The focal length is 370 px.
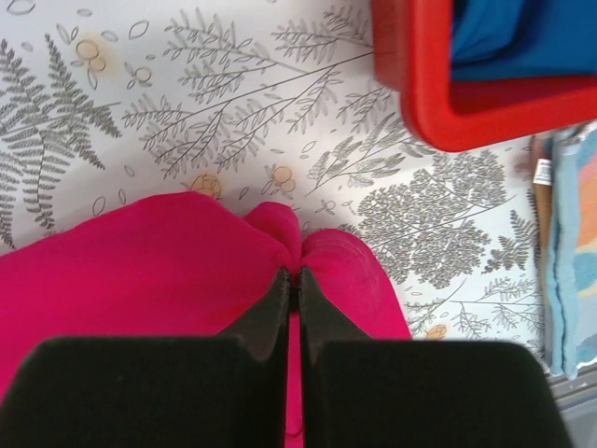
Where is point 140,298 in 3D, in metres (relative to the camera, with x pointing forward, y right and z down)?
(0.187, -0.081, 0.036)

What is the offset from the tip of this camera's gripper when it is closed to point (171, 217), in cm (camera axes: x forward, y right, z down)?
(4.1, -6.5, -2.4)

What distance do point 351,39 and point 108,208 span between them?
0.155m

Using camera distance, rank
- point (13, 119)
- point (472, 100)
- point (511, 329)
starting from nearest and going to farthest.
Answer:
point (472, 100) < point (13, 119) < point (511, 329)

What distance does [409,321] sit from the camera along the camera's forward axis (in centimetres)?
28.8

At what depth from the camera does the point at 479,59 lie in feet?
0.533

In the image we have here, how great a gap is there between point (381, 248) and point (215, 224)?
119 mm

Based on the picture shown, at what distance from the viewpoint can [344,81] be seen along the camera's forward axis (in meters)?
0.195

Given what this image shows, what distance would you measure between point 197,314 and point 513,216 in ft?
0.748

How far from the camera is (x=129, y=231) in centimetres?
19.0

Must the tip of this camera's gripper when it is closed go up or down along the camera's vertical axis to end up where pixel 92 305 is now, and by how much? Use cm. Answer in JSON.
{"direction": "down", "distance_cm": 2.1}

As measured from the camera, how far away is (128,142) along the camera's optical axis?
0.184 m

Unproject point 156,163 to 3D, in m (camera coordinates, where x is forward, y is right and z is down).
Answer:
(0.192, -0.075, -0.034)

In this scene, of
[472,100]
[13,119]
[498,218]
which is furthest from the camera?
[498,218]

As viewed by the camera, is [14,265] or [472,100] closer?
[472,100]

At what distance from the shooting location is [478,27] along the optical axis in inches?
5.41

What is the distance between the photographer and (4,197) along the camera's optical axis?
0.596 feet

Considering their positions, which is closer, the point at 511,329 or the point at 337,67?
the point at 337,67

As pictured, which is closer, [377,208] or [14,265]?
[14,265]

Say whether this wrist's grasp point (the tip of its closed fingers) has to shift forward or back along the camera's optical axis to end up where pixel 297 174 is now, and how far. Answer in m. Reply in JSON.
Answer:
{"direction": "forward", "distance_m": 0.063}

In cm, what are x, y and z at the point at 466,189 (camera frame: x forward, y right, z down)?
(24.4, 11.3, -2.6)

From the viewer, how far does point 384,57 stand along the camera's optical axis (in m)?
0.170

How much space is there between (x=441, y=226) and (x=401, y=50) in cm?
15.6

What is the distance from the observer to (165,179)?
196 mm

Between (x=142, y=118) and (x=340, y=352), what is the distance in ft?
0.591

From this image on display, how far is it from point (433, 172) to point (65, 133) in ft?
0.678

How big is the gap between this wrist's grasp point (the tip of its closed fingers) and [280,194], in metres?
0.077
